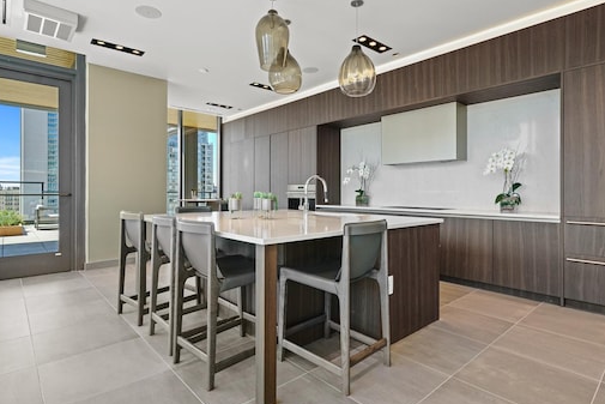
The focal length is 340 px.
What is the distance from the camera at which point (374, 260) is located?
2016mm

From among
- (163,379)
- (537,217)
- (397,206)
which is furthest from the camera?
(397,206)

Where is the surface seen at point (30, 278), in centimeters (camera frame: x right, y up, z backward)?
(-331, -93, -431)

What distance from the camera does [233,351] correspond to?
7.59 feet

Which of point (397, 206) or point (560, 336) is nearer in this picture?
point (560, 336)

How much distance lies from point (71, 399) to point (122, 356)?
0.46 m

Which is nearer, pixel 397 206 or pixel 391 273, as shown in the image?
pixel 391 273

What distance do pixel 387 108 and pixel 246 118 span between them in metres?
3.73

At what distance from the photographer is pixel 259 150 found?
6964 mm

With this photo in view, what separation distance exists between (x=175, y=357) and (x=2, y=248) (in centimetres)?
353

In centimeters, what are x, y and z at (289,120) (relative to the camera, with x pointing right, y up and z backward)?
(-23, 152, -619)

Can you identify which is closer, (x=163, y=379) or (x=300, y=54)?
(x=163, y=379)

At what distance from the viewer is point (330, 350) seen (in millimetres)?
2292

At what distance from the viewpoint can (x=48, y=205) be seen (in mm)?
4527

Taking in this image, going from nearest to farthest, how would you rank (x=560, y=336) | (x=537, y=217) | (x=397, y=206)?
(x=560, y=336) < (x=537, y=217) < (x=397, y=206)

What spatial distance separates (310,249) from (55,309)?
2455 millimetres

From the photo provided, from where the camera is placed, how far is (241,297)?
2.52 m

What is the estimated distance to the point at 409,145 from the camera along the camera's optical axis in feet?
15.0

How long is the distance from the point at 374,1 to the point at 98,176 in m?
4.17

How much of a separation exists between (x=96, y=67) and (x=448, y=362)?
5.38 m

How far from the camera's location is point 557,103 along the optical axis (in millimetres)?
3477

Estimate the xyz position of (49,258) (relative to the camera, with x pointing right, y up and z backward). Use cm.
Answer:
(-326, -72, -454)

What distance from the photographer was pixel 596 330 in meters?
2.55
